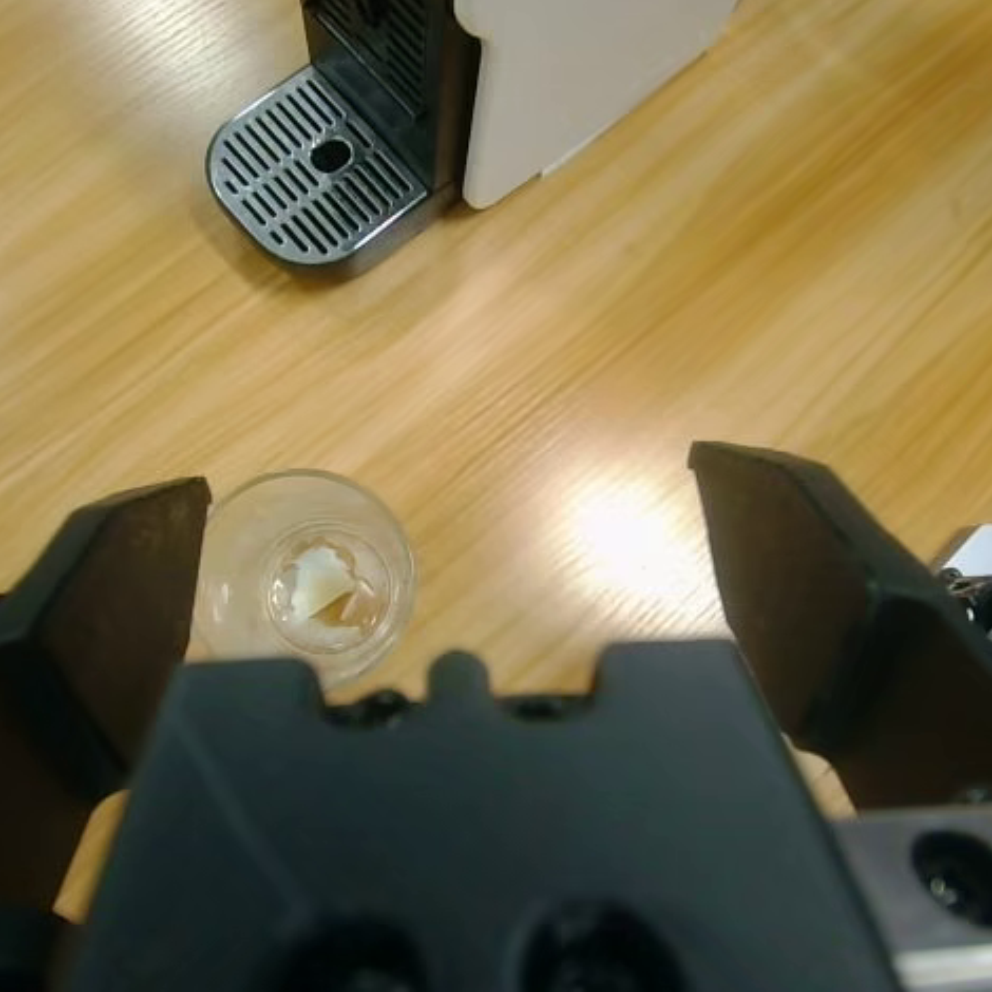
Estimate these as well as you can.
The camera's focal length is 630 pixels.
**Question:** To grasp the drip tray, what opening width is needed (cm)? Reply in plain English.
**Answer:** The span of the drip tray from edge to edge is 8.6 cm.

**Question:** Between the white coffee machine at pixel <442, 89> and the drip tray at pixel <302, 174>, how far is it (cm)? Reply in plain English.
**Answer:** The real-world distance between the drip tray at pixel <302, 174> and the white coffee machine at pixel <442, 89> is approximately 8.0 cm.

